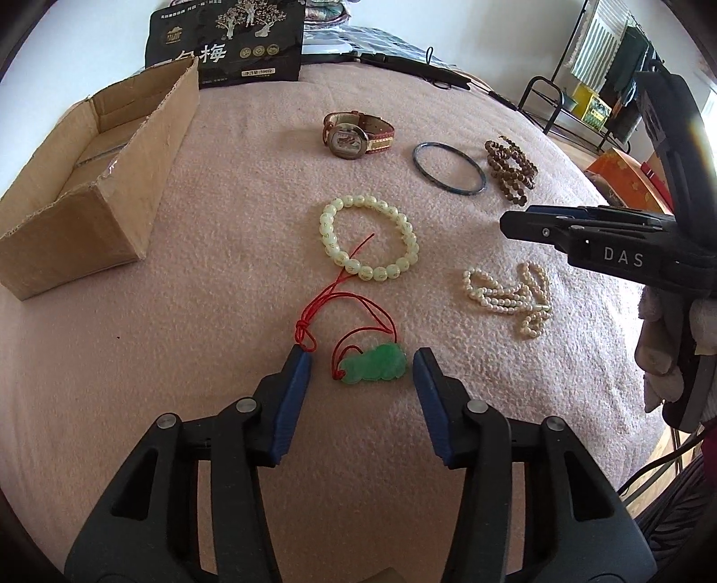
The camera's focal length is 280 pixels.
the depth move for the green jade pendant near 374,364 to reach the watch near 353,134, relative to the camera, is farther
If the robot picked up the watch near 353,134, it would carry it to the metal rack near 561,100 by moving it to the right in the frame.
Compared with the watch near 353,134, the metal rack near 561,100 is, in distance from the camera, farther.
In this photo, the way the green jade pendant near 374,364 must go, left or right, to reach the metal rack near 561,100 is right.
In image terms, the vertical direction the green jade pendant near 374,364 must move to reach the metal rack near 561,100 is up.
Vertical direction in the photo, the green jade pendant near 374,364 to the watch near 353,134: up.
